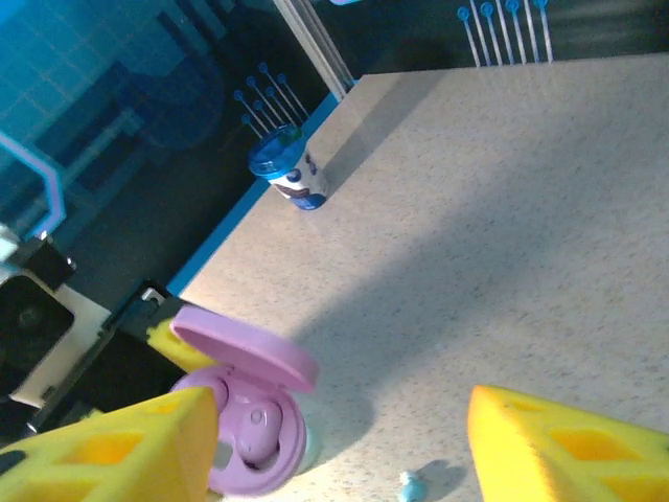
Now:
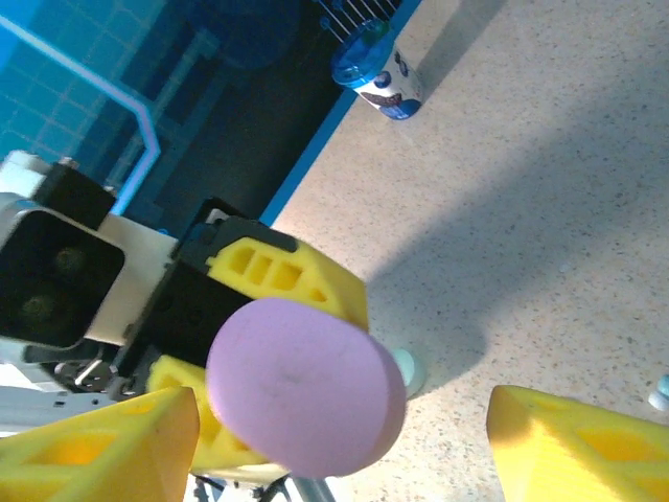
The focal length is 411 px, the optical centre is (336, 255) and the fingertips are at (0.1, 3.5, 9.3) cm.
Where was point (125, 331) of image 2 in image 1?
[46, 392]
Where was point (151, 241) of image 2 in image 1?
[91, 310]
